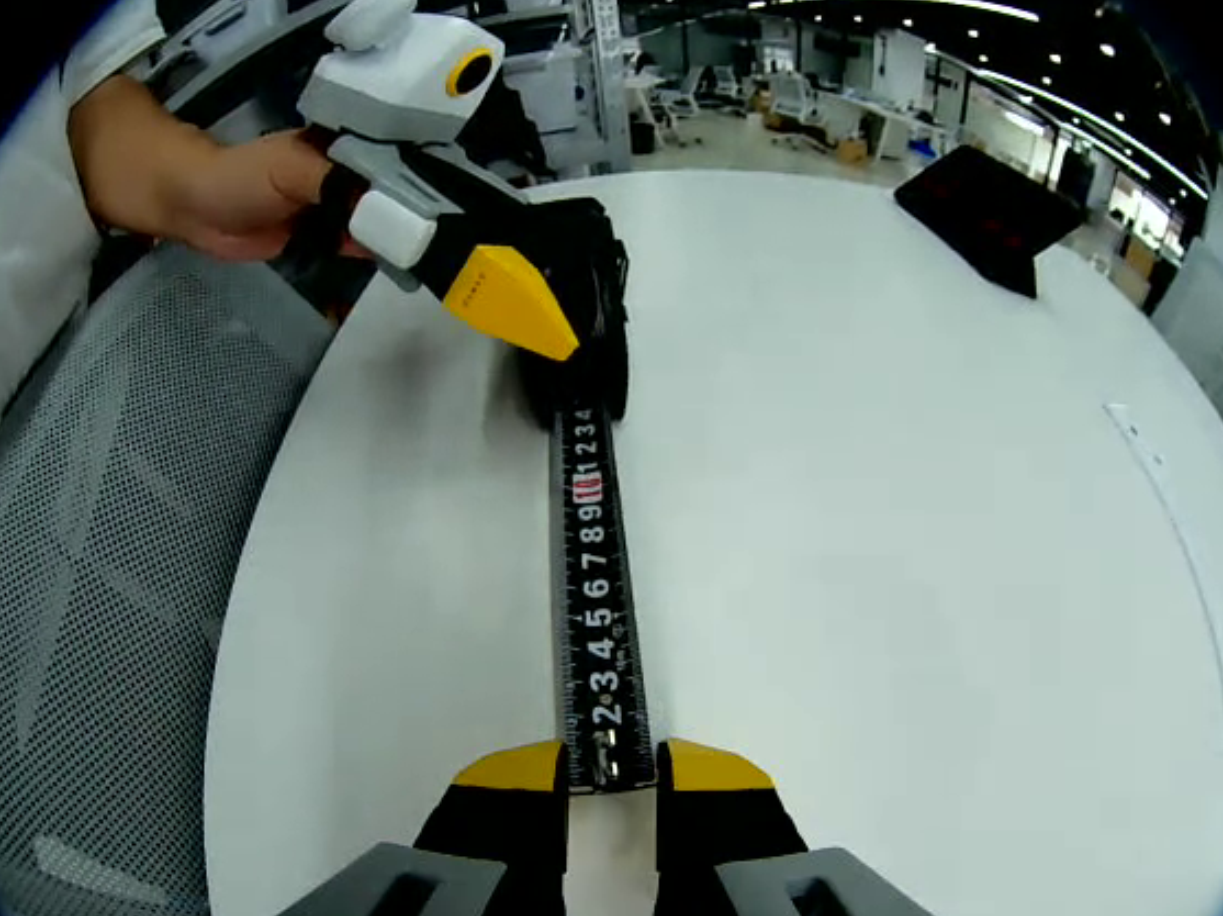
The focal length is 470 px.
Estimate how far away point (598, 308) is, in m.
0.16
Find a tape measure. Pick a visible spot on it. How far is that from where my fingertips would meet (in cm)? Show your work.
Where the fingertips would meet: pixel (628, 723), depth ≈ 12.5 cm
Tape measure: pixel (604, 730), depth ≈ 11.1 cm
Ahead = object depth − fingertip depth = 11.1 − 12.5 = -1.4 cm
Right of the fingertips ≈ -0.7 cm
Down from the fingertips ≈ -0.5 cm
Distance = √(ahead² + right² + down²) = √((-1.4)² + (-0.7)² + (-0.5)²) = 1.6 cm
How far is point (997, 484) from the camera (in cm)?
16.4
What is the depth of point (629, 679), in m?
0.12
